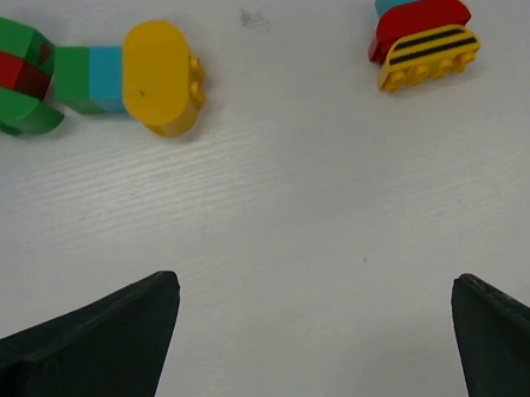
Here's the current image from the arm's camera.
**Would cropping away the left half of this picture keep the green lego at (6, 110) in view? Answer in JSON.**
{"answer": "no"}

**Which half of the picture (left or right) would you mask so that the green lego at (6, 110) stays visible? Answer in JSON.**
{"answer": "right"}

